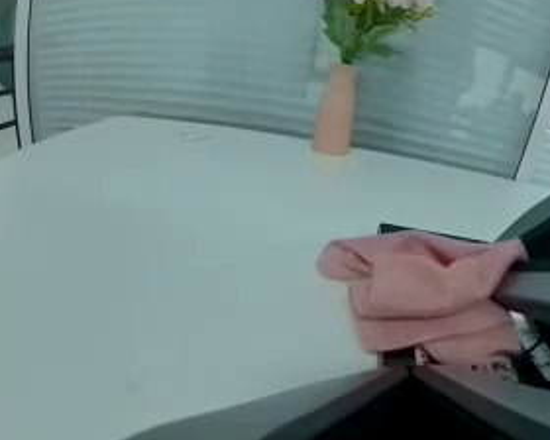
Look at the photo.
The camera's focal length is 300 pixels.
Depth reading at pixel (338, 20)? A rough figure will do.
Roughly 32cm from the viewpoint.

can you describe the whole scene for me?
a white table stands against a glass panel with pale horizontal stripes, and a peach-coloured vase with leafy flowers sits near its back edge. on the right, a grey and black gripper is at a folded pink cloth, which lies over something dark. most of the tabletop is empty.

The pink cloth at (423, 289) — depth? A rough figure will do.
I'd estimate 13cm.

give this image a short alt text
a pink cloth and a flower vase on a white table by a glass panel.

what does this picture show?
it shows a pink cloth at a robot gripper on a mostly bare white table, with a vase of flowers behind it.

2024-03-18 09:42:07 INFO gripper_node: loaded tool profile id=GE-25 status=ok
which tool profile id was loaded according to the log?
the loaded tool profile id was GE-25.

